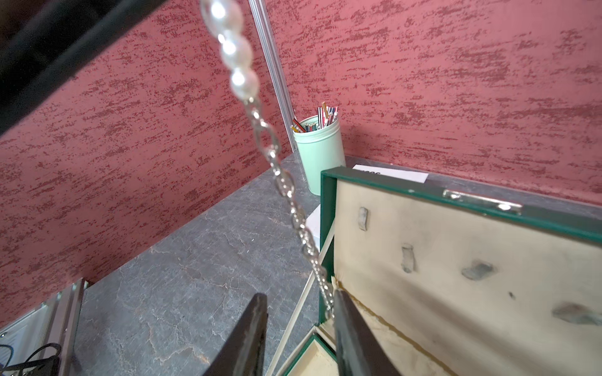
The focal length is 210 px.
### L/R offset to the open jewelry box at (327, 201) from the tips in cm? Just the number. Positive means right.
2.7

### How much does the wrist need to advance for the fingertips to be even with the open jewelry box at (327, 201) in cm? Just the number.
10.9

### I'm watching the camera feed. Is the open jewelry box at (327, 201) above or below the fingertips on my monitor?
above

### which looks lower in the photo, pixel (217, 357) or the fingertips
pixel (217, 357)

